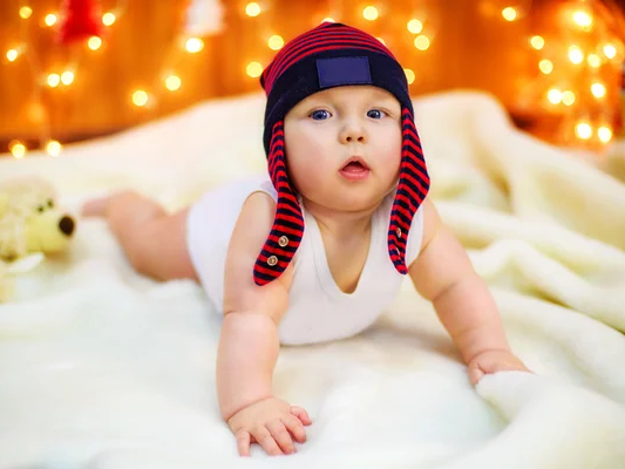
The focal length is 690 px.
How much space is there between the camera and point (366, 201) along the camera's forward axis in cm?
78

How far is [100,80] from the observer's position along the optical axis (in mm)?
2054

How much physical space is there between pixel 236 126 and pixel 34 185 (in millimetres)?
741

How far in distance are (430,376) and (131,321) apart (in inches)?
16.5

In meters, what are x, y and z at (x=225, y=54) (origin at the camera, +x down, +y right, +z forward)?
(-0.56, -0.27, 2.14)

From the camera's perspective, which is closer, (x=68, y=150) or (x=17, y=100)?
(x=68, y=150)

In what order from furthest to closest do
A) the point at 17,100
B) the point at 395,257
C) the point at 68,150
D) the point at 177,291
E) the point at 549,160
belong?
the point at 17,100
the point at 68,150
the point at 549,160
the point at 177,291
the point at 395,257

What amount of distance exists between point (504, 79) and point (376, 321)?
1.59m

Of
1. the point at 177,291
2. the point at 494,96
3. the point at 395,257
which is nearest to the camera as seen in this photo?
the point at 395,257

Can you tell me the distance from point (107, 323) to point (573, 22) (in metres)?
1.70

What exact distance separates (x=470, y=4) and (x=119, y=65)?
1127mm

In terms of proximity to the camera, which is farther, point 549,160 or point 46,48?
point 46,48

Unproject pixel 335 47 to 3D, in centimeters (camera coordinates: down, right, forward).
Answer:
(-21, 3, 77)

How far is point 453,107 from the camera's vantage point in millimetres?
1740

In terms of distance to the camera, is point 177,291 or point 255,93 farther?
point 255,93

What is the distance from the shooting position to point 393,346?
89cm

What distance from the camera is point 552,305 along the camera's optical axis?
0.96 metres

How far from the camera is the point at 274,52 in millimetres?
2151

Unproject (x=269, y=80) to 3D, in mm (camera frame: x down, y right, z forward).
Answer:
(-190, -53, 846)

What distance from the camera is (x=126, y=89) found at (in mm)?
2084

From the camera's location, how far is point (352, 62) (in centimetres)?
75

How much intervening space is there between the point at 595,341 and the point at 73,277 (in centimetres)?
74

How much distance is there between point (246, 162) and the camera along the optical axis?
1.62m
